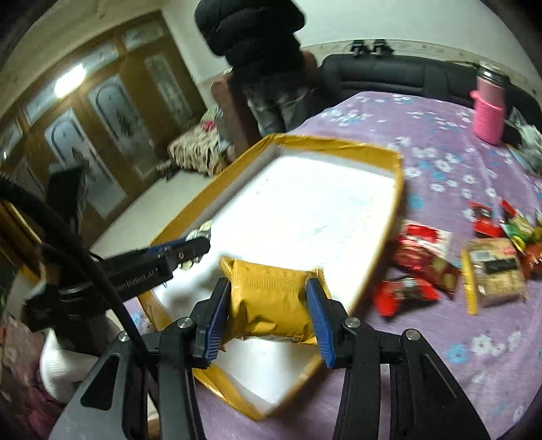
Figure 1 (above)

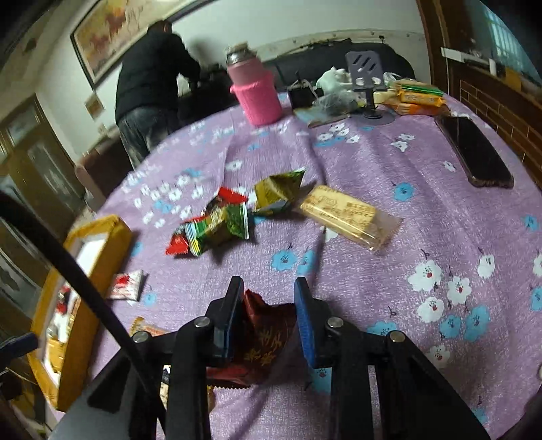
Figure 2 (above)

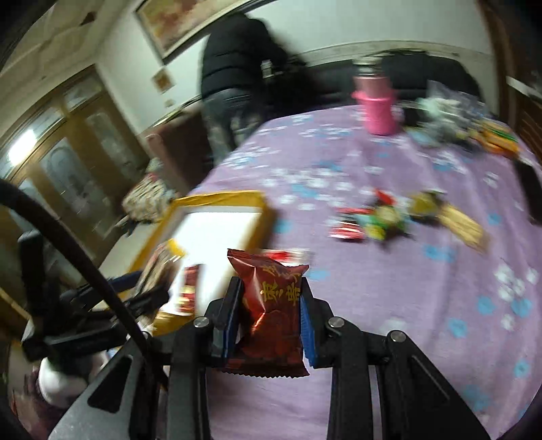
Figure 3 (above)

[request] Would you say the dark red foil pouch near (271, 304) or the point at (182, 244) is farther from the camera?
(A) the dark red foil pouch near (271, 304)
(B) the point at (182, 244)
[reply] (B) the point at (182, 244)
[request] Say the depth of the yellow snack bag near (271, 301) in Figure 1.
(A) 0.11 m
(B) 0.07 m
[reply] (A) 0.11 m
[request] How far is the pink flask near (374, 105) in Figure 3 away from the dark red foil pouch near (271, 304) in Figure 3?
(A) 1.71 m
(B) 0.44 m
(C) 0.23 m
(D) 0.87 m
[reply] (B) 0.44 m
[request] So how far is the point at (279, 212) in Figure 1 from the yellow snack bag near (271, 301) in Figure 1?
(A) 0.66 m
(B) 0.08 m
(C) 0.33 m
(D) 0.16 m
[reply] (D) 0.16 m
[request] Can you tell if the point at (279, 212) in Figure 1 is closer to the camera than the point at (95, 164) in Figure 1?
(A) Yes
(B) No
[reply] (A) Yes
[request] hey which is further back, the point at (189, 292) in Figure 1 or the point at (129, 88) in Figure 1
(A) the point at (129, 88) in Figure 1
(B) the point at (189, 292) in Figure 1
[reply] (A) the point at (129, 88) in Figure 1
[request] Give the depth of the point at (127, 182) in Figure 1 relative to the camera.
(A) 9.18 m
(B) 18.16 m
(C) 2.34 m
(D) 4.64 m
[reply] (C) 2.34 m
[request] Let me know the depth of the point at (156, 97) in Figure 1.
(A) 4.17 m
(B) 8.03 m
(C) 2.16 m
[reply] (C) 2.16 m
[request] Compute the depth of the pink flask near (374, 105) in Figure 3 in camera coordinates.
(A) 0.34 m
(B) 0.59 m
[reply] (A) 0.34 m
